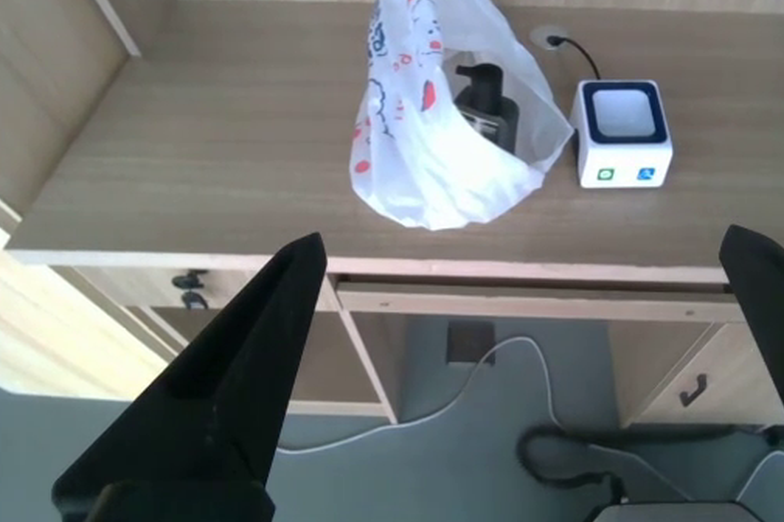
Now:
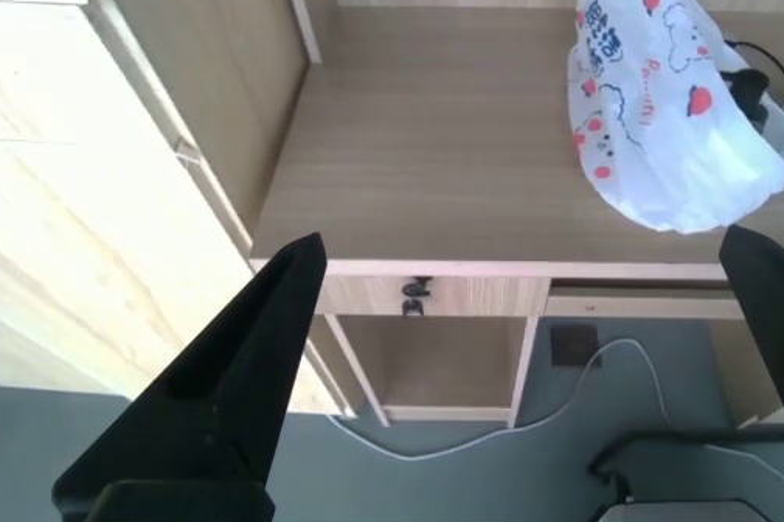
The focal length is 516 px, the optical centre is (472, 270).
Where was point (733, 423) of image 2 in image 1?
[618, 423]
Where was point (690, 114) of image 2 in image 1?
[423, 109]
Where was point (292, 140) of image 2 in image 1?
[87, 133]
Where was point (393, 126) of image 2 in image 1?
[192, 120]
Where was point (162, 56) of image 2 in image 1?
out of view
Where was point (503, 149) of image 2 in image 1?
[293, 144]
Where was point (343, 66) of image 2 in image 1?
[163, 59]
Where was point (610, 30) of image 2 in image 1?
[379, 24]
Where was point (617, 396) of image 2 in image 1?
[506, 394]
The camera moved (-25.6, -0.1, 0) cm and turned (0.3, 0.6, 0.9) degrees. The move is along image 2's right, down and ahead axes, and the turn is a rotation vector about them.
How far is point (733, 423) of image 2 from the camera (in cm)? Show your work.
Match in image 1: (618, 423)
Lens distortion: small
With the camera's turn undone = (618, 423) rotated by (-0.3, -0.6, -0.9) degrees = (615, 423)
Disparity in x = 615 - 733 = -118 px
Pixels from centre = 615 - 472 = 143 px
Depth = (focal length × move right - pixels from centre × move ahead) / disparity = (516 × (-25.6) - 143 × 0) / (-118) = (-13209.6 - 0) / (-118) = -13209.6 / (-118) = 111.9 cm
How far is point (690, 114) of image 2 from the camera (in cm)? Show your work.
Match in image 1: (423, 109)
Lens distortion: small
With the camera's turn undone = (423, 109) rotated by (-0.3, -0.6, -0.9) degrees = (415, 113)
Disparity in x = 415 - 690 = -275 px
Pixels from centre = 415 - 472 = -57 px
Depth = (focal length × move right - pixels from centre × move ahead) / disparity = (516 × (-25.6) - (-57) × 0) / (-275) = (-13209.6 - 0) / (-275) = -13209.6 / (-275) = 48.0 cm
